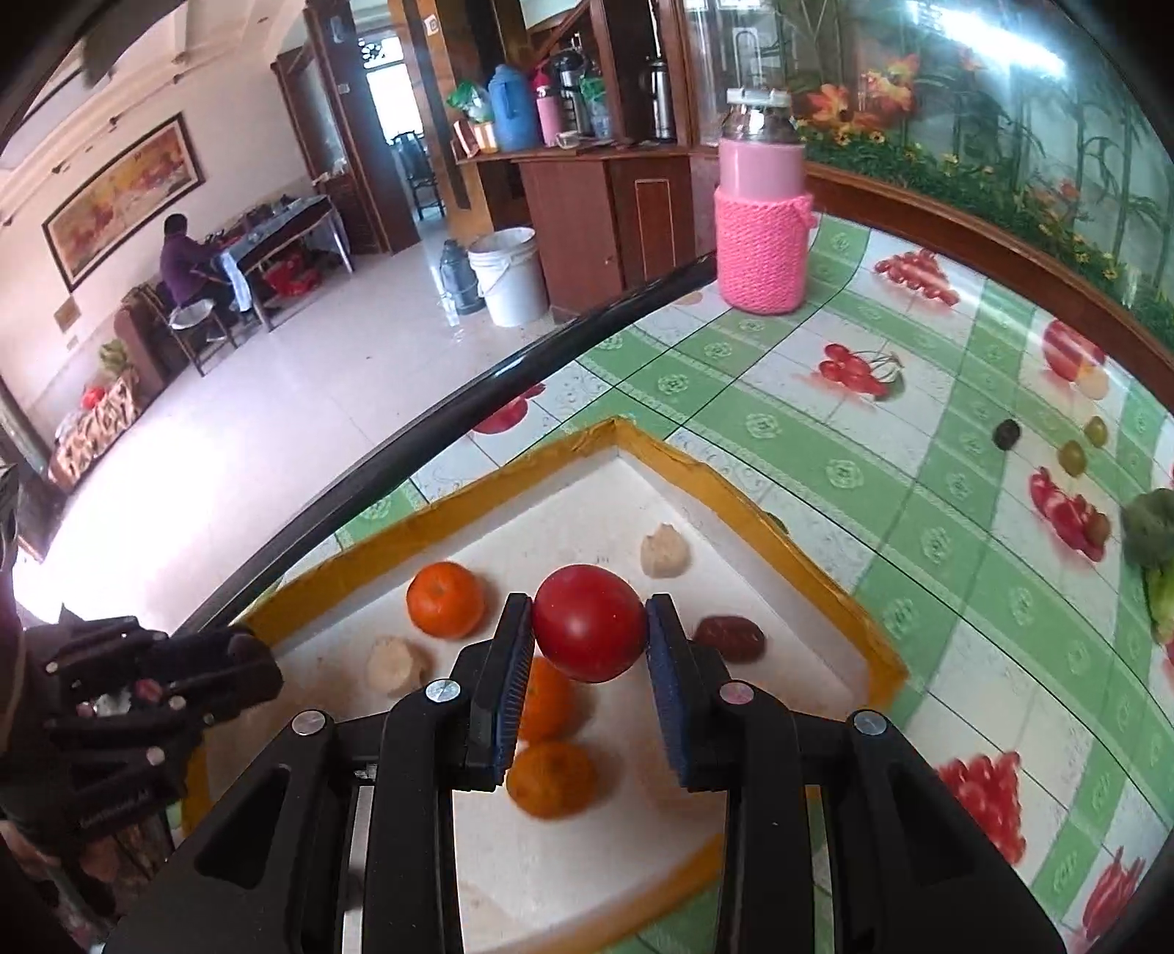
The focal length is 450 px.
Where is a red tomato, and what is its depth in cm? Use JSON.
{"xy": [589, 622], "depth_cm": 10.5}
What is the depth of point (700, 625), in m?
0.175
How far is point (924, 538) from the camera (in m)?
0.187
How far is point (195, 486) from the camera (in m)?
1.626
